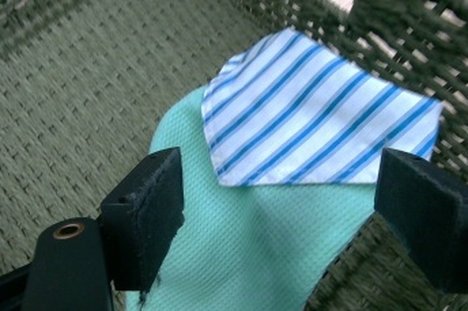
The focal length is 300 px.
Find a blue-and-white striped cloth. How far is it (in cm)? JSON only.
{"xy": [313, 125], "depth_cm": 14.2}
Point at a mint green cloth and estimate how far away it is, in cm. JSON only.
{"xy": [259, 250], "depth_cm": 14.9}
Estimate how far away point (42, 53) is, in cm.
24.0
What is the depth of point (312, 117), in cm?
14.2
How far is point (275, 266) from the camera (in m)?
0.14
